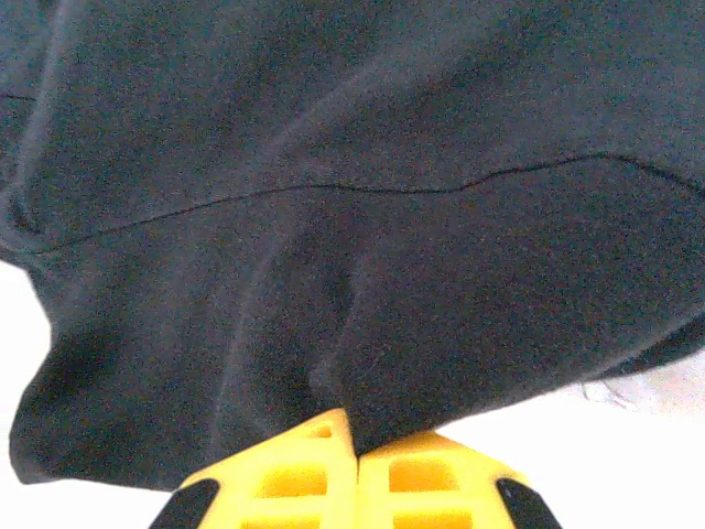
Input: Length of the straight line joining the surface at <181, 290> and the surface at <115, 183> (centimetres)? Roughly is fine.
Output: 4 cm
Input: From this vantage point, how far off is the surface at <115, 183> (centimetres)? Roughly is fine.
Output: 13 cm
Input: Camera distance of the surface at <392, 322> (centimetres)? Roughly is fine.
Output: 10 cm
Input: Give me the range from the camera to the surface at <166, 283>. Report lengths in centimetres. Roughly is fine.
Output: 14 cm
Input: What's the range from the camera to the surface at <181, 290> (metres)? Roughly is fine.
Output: 0.13 m
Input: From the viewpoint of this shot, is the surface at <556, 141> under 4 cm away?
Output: no
